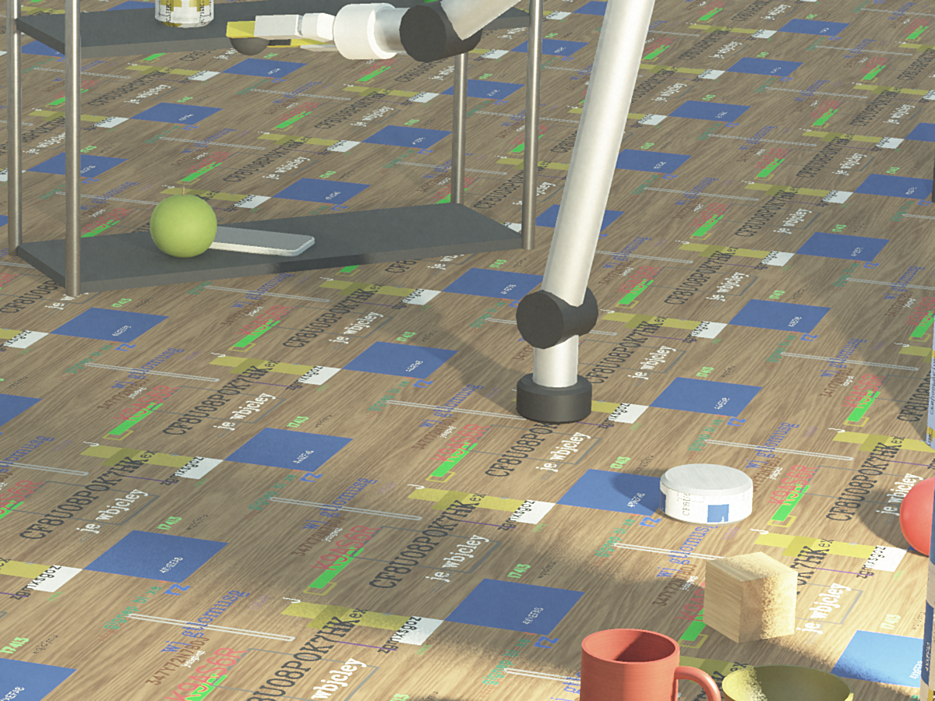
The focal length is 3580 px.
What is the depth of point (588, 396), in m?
3.564
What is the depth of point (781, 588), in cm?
298.9
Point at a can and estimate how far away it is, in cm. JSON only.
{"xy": [706, 494], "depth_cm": 325.7}
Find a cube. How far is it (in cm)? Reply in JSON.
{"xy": [749, 597], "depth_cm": 297.6}
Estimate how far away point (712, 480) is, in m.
3.285
